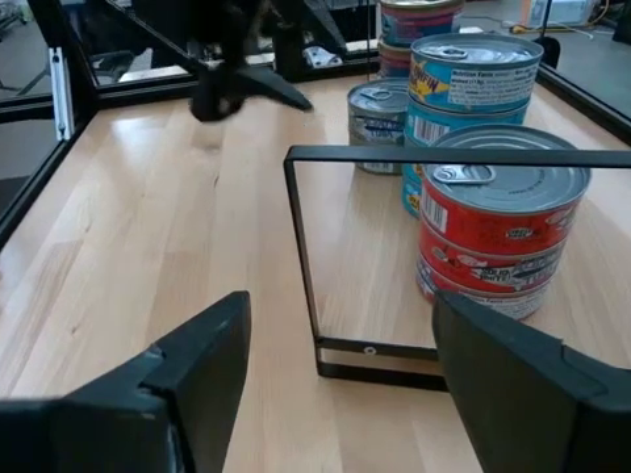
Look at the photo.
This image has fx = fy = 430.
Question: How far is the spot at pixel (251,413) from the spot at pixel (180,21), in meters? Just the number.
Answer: 0.282

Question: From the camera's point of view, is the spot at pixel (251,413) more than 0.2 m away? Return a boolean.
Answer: true

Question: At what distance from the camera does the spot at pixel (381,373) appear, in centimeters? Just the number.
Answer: 29.4

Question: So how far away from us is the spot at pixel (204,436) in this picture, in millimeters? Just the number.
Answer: 69

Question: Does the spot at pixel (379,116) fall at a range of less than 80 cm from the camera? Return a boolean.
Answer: true

